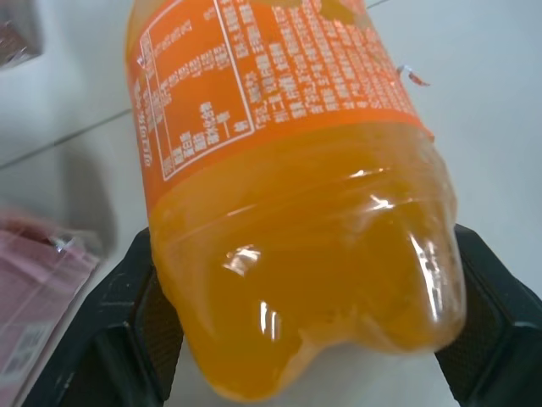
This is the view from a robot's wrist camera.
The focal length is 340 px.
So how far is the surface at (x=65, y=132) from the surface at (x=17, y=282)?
5.7 centimeters
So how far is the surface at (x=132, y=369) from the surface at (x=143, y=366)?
0.2 centimeters
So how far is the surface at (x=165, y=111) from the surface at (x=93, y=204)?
5.8 centimeters
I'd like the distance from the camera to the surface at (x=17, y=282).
8.3 centimeters
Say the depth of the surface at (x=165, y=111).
6.5 centimeters
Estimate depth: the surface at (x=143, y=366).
6.2 centimeters
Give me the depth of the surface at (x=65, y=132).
11.7 centimeters
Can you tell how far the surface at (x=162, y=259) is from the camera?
6.1 centimeters
